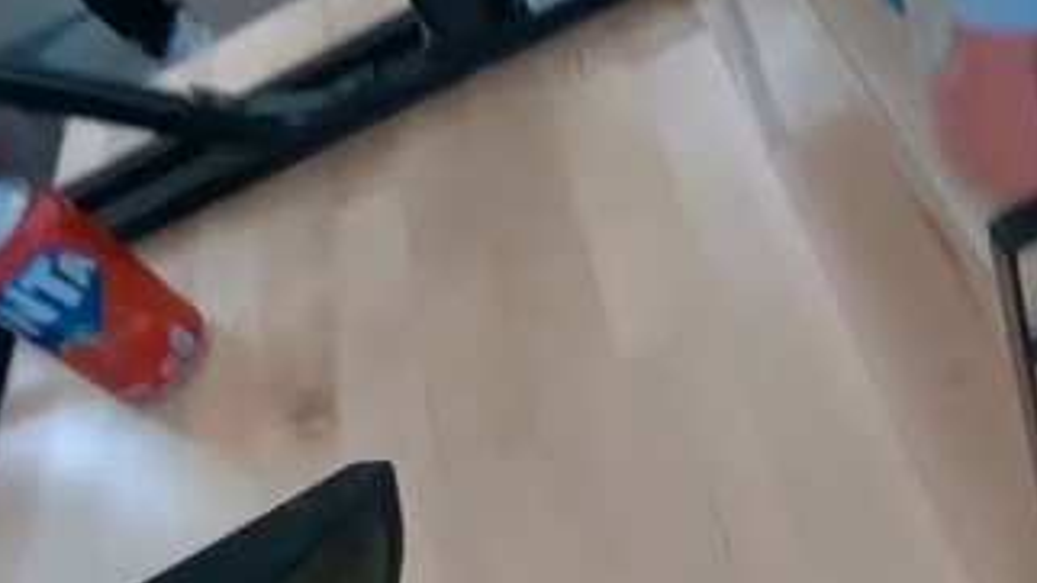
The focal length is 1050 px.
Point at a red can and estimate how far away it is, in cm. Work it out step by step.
Position in the image: (46, 275)
Opposite edges: (32, 341), (111, 236)
Apparent size = √((111 - 32)² + (341 - 236)²) = 131 px
True size ≈ 6.3 cm
Distance from the camera = focal length × true size / apparent size = 1050 × 6.3 / 131 = 50.5 cm
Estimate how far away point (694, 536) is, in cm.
39.3
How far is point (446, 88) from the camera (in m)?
0.62
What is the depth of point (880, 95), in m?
0.28
